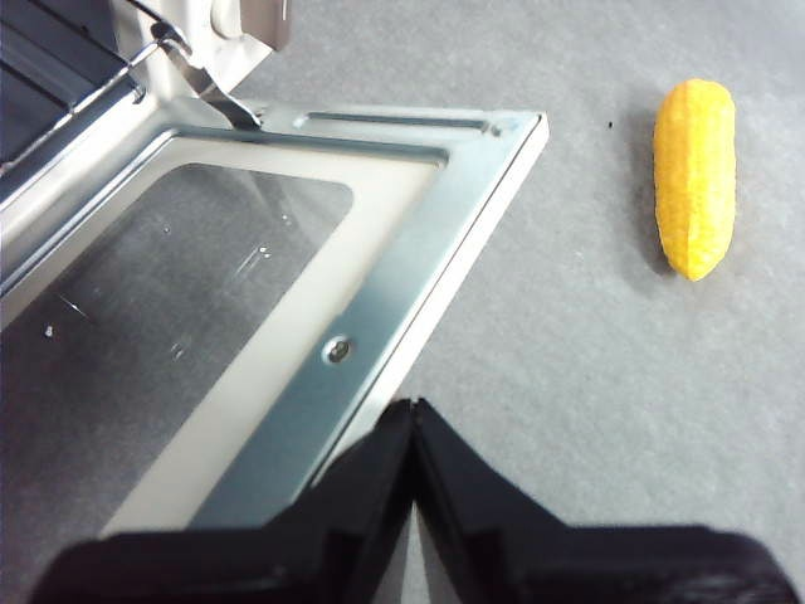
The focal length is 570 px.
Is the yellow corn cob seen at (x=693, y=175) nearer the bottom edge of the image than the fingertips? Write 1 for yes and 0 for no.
0.
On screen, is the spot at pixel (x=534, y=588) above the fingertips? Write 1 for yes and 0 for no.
0.
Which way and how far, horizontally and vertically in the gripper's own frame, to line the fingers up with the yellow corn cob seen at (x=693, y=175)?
6.3 in to the right; 1.0 in up.
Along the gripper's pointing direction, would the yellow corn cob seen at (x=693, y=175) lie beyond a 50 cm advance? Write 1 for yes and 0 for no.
0
